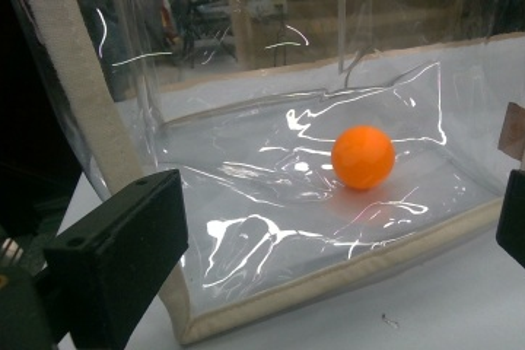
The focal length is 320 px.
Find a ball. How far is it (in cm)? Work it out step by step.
Position in the image: (363, 156)
Edge pixels: (363, 126), (363, 191)
Apparent size = 191 - 126 = 65 px
Actual size: about 4.3 cm
Depth = focal length * actual size / apparent size = 320 * 4.3 / 65 = 21.2 cm
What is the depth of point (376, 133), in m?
0.21
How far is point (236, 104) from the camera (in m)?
0.35
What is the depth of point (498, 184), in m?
0.21
